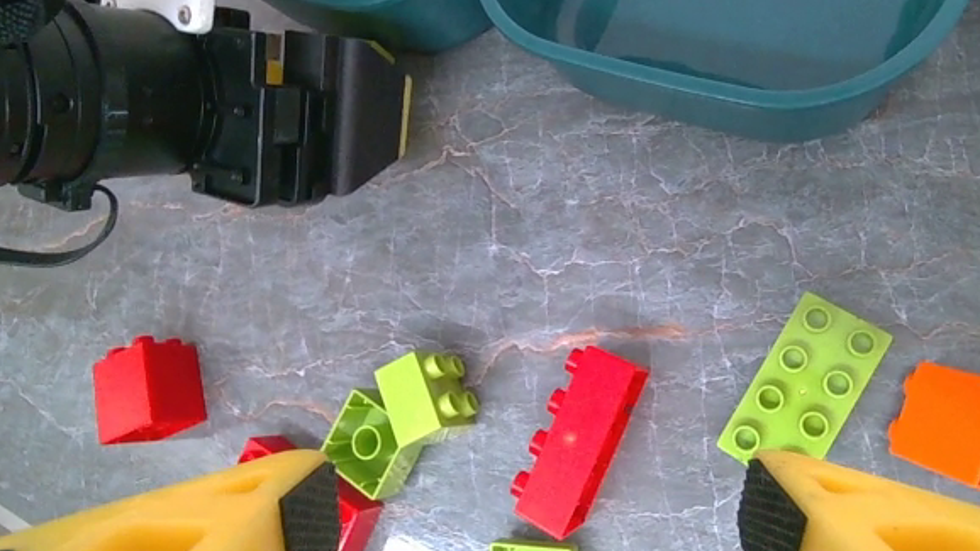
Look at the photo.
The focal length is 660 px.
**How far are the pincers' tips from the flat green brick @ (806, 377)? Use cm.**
About 16.2 cm.

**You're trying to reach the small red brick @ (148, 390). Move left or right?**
Left.

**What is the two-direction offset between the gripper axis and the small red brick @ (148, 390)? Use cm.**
Left by 17.3 cm and down by 11.9 cm.

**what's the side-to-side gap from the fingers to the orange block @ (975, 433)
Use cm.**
Right by 12.8 cm.

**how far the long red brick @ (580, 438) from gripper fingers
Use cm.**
About 13.8 cm.

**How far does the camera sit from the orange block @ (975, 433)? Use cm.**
About 19.1 cm.

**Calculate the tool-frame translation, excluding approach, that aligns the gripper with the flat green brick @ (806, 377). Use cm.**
Right by 9.2 cm and down by 7.1 cm.

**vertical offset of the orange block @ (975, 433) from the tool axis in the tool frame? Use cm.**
Down by 6.4 cm.

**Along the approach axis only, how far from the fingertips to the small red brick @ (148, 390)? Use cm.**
About 16.4 cm.

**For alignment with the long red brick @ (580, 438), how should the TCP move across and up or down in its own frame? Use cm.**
Right by 1.5 cm and down by 9.0 cm.

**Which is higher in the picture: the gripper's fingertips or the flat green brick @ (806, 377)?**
The flat green brick @ (806, 377).

